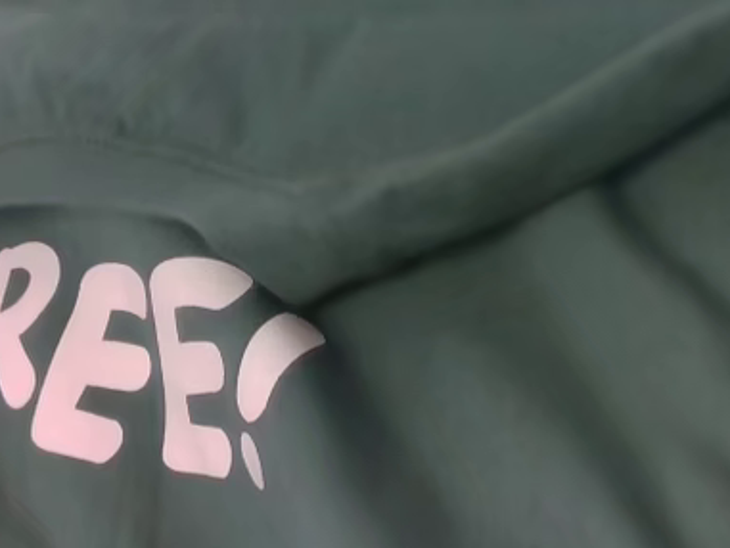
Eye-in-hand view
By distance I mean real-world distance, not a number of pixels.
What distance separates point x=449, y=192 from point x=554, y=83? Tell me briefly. Roughly 3.8 centimetres in a straight line.
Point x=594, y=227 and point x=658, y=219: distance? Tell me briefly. About 1.5 centimetres.
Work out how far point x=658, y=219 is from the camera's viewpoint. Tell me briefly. Roughly 25.7 centimetres from the viewpoint.
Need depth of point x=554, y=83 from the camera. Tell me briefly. Looks like 28.6 centimetres.
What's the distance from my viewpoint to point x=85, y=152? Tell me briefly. Looks like 35.9 centimetres.
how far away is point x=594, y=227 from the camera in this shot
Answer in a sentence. It's roughly 26.4 centimetres from the lens.
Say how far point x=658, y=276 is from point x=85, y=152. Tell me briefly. Approximately 18.8 centimetres.
